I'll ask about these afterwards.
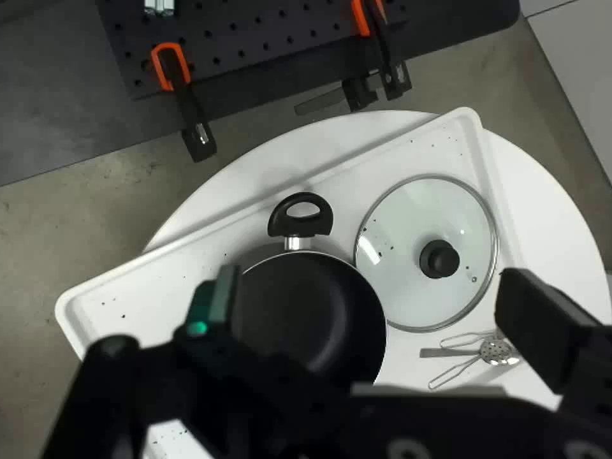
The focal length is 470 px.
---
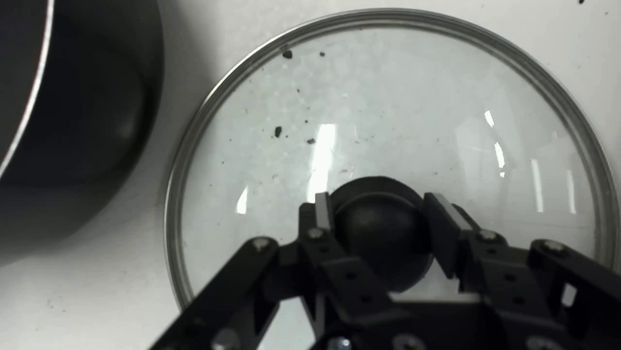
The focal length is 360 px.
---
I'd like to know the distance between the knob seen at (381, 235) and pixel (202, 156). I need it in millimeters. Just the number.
127
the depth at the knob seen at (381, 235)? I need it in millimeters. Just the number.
157
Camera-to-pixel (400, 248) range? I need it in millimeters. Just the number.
156
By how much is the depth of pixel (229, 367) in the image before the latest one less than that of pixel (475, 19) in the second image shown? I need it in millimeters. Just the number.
107
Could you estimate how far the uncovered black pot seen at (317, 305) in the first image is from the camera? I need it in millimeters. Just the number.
704
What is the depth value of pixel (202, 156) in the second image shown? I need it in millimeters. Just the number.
226
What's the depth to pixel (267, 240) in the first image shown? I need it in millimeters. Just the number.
680
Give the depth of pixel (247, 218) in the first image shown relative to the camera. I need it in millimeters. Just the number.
666
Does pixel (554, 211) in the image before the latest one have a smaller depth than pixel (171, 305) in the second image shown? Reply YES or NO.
NO
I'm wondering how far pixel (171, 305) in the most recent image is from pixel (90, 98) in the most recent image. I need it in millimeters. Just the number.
144
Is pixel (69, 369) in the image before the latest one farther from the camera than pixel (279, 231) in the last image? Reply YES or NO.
YES
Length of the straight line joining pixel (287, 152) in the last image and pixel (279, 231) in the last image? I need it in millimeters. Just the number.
48
